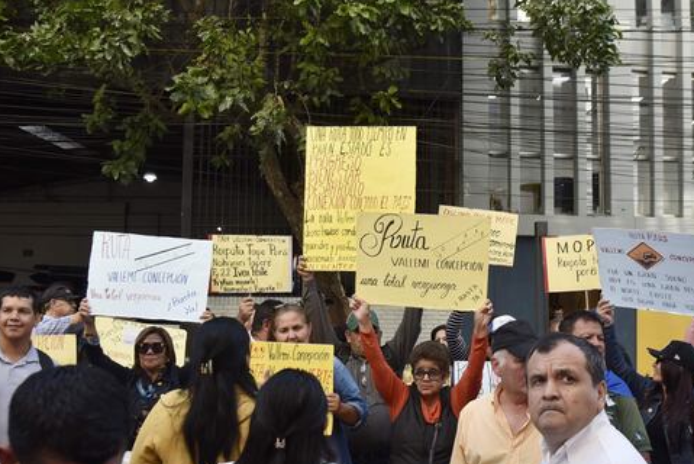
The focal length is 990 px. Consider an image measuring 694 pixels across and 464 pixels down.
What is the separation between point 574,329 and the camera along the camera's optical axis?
594 centimetres

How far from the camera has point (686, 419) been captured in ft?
21.0

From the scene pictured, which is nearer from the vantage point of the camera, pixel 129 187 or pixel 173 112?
pixel 173 112

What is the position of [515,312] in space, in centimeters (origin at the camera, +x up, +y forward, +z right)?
(-153, 1879, 319)

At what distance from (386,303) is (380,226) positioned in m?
0.51

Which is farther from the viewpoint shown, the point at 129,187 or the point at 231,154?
the point at 129,187

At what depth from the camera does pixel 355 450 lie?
249 inches

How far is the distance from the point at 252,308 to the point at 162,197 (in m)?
18.6

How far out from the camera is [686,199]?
19.8 meters

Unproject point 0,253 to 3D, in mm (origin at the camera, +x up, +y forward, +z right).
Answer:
(-537, 25286, -8731)

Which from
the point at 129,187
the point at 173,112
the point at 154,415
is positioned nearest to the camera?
the point at 154,415

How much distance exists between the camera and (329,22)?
44.2 feet

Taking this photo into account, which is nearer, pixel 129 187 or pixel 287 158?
pixel 287 158

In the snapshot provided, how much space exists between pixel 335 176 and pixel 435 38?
479 inches

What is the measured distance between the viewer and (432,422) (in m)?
5.87

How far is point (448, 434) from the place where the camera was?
18.9ft

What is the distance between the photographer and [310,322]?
6619mm

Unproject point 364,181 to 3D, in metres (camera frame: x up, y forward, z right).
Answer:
(0.34, 6.87, 0.12)

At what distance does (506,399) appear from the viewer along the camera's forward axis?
4.61 m

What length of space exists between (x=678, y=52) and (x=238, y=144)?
29.9 ft

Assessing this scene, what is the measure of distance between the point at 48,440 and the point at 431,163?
1753 centimetres

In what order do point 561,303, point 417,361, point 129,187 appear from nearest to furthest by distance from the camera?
1. point 417,361
2. point 561,303
3. point 129,187

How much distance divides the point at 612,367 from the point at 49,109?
50.0 ft
